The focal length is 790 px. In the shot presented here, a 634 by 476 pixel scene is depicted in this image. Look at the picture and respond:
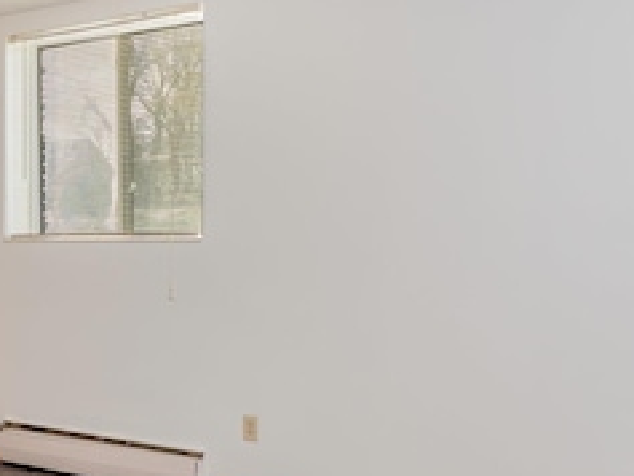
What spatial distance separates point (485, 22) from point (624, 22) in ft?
1.48

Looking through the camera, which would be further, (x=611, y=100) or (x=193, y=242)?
(x=193, y=242)

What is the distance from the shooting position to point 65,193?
4036mm

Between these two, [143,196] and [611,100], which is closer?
[611,100]

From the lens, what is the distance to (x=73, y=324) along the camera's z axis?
3844 mm

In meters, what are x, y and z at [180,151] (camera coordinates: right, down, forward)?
(-0.66, -0.41, 3.73)

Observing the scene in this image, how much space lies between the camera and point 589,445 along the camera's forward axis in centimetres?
308

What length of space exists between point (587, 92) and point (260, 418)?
1.80 metres

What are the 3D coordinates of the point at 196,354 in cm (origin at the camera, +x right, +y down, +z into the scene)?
(-57, 54, 361)

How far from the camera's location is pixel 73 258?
3848 millimetres

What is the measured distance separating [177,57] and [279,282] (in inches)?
47.1

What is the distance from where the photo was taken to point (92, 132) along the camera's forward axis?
398cm

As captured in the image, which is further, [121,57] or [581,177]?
[121,57]

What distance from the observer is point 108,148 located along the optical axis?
3929 millimetres

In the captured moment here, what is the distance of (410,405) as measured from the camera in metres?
3.29

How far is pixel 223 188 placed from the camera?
11.7 ft

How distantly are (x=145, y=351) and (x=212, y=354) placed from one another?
0.36m

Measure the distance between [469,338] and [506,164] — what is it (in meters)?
0.67

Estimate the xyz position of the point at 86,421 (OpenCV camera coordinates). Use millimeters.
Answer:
(-1155, 923, 3805)

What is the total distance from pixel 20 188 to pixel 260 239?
151 centimetres

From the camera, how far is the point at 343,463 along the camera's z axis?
11.1 ft
